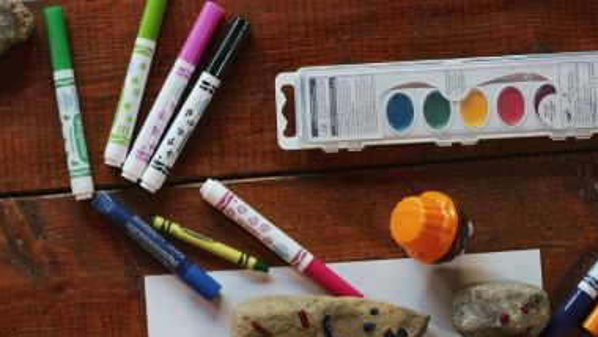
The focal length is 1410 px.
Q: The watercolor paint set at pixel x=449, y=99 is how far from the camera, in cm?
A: 97.0 cm.
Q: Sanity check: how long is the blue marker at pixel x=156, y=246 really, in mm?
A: 108 mm.
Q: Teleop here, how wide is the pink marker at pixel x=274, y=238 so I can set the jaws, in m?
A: 0.015 m.
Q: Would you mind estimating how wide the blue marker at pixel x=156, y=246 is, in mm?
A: 14 mm.
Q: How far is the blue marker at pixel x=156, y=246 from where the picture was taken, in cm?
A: 98.0 cm.
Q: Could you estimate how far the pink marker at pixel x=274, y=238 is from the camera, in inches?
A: 38.5 in.
